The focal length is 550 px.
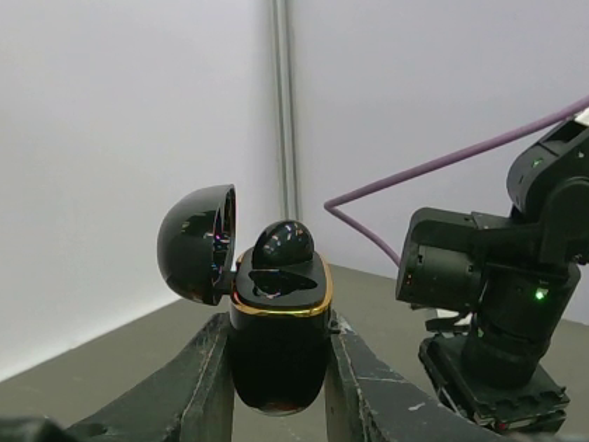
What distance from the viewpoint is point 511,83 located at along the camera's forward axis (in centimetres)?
77.3

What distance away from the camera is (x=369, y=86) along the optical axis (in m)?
0.917

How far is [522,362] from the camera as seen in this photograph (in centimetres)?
41.0

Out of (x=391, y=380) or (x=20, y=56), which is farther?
(x=20, y=56)

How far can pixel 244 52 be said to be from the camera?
95.2 centimetres

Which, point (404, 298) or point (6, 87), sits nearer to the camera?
point (404, 298)

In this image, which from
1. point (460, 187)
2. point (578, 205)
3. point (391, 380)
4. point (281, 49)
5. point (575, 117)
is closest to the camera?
point (391, 380)

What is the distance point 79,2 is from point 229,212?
0.700 meters

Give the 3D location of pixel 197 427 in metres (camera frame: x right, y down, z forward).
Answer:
(-0.014, 0.029, 0.075)

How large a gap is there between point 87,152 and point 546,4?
632mm

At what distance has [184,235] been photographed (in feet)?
0.374

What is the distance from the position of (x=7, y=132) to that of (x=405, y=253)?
1.710ft

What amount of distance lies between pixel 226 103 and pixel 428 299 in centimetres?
63.0

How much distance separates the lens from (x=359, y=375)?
99 millimetres

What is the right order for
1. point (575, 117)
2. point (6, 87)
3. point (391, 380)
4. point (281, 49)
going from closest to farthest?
point (391, 380) < point (575, 117) < point (6, 87) < point (281, 49)

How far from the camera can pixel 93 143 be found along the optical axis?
2.474 feet

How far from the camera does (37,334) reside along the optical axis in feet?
2.362

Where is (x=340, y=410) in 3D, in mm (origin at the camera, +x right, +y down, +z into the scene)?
(8, 35, 98)

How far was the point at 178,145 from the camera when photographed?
868 millimetres

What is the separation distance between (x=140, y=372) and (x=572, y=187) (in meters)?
0.527

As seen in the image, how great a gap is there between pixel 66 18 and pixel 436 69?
1.711ft

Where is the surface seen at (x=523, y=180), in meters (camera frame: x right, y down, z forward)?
(0.154, -0.027, 0.376)

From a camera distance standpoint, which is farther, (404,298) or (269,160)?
(269,160)
